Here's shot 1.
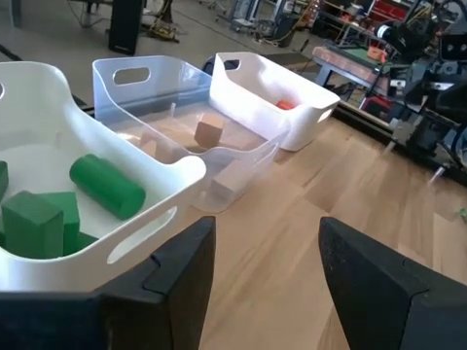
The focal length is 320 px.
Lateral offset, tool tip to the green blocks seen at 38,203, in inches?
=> left by 4.6
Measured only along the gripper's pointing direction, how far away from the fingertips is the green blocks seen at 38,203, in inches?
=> 2.0
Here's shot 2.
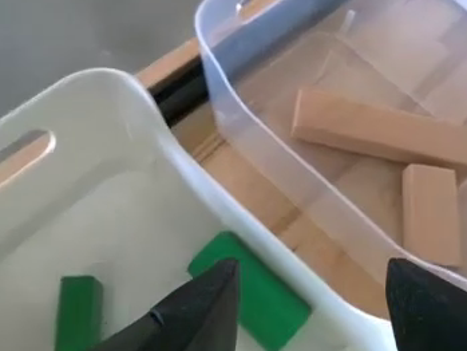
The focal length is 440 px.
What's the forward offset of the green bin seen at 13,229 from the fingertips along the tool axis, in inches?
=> 4.2
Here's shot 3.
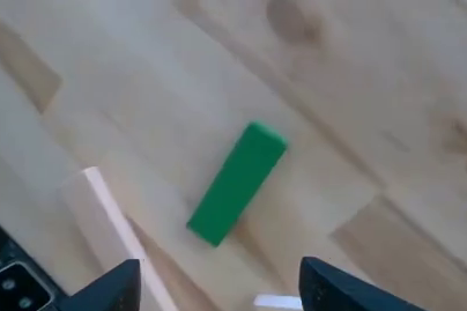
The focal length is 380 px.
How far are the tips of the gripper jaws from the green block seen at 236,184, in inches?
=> 4.4
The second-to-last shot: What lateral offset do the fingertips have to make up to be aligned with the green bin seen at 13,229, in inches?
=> left by 5.8
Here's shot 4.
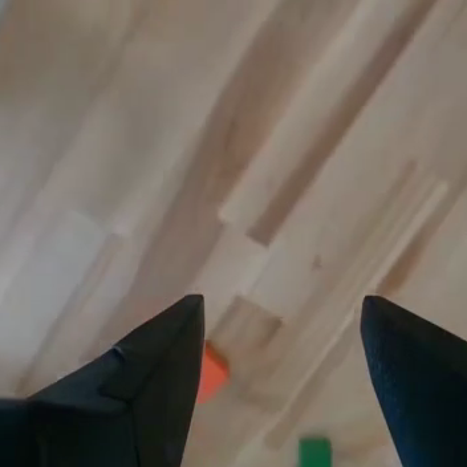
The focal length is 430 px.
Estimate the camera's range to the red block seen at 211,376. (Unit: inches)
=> 12.3
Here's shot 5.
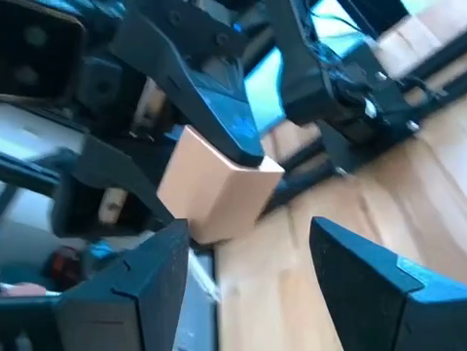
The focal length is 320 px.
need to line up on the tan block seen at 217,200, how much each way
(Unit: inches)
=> left by 0.5, up by 0.5
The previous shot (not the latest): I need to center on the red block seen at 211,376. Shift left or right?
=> left
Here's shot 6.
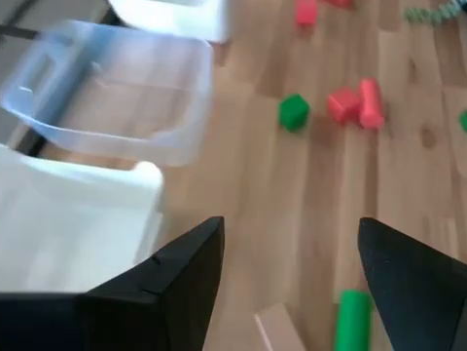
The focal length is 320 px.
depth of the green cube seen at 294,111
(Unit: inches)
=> 15.3
